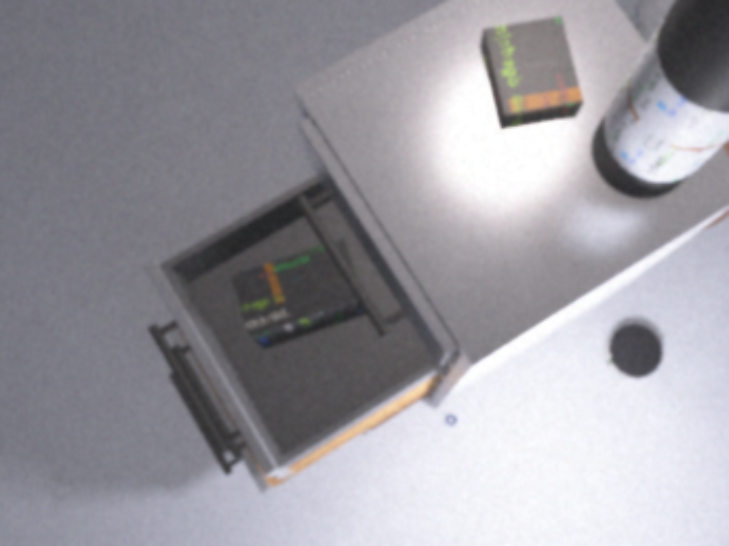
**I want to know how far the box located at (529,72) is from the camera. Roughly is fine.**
60 centimetres

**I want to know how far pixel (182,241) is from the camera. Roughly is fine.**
118 centimetres

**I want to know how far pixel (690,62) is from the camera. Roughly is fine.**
43 centimetres

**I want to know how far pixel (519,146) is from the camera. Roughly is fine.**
62 centimetres

